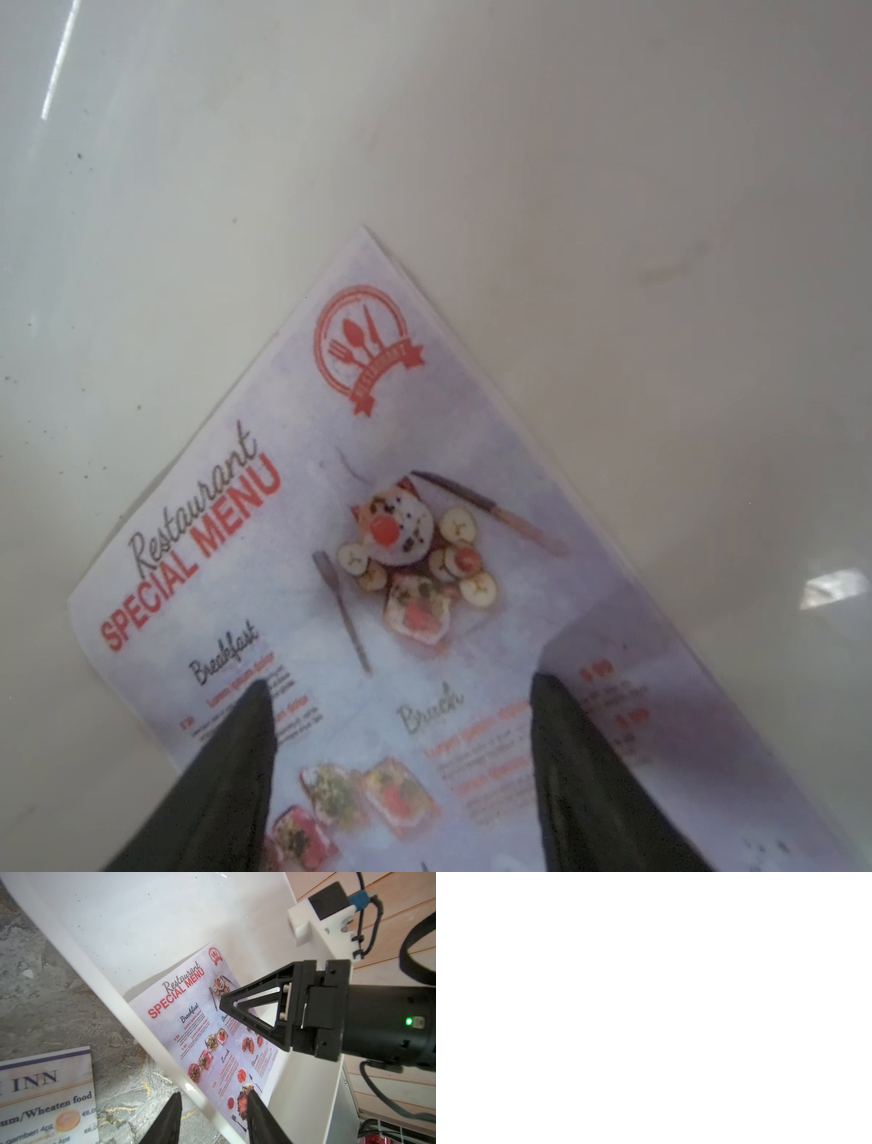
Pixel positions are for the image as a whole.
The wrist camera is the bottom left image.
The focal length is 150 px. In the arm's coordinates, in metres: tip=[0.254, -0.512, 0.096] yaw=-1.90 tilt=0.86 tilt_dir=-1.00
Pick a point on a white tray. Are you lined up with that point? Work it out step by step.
White tray: at (165, 919)
Going straight down, the gripper lands at: (208, 1094)
Gap right in the picture ≈ -0.016 m
Gap up in the picture ≈ 0.152 m
Picture right, in the arm's axes = (cos(yaw), sin(yaw)) = (cos(-1.90), sin(-1.90)) = (-0.323, -0.946)
Picture up, in the arm's axes = (-sin(yaw), cos(yaw)) = (0.946, -0.323)
Move = gap right * picture right + gap up * picture up = -0.016 * (-0.323, -0.946) + 0.152 * (0.946, -0.323) = (0.149, -0.034) m
New position = tip + move = (0.254, -0.512) + (0.149, -0.034) = (0.403, -0.546) m
Length of the move = sqrt(0.149^2 + (-0.034)^2) = 0.153 m
Lined up (within 0.02 m)? 0.153 >= 0.02, so no
